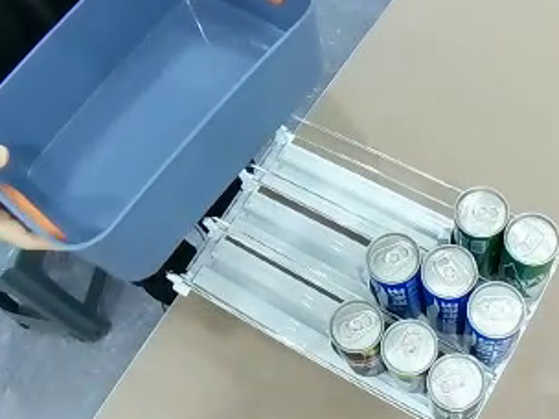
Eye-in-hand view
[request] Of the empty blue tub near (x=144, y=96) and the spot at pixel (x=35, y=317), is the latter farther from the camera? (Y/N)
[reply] Y
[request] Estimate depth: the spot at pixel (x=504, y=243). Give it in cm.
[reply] Depth: 57.1 centimetres.
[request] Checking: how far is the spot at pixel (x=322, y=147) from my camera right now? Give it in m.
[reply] The camera is 0.821 metres from the spot at pixel (x=322, y=147).
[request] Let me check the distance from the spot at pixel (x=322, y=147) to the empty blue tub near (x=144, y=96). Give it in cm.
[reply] The distance is about 26.4 centimetres.
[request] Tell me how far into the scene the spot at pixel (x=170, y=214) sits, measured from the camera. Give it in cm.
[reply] The spot at pixel (x=170, y=214) sits about 55.0 centimetres away.
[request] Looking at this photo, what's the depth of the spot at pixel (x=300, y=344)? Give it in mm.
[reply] Depth: 721 millimetres.
